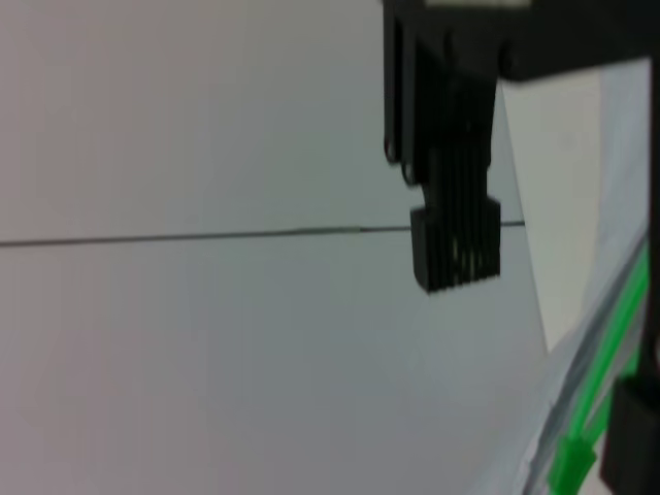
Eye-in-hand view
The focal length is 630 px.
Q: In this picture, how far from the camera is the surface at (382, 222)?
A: Roughly 46.2 centimetres.
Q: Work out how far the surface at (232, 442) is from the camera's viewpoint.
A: Close to 41.9 centimetres.
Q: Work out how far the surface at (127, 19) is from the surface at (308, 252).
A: Estimated: 21.5 centimetres.
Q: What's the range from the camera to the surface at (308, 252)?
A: Looks like 45.2 centimetres.
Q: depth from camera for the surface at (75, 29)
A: Maybe 45.6 centimetres.
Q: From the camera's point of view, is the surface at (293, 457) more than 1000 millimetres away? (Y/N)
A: N
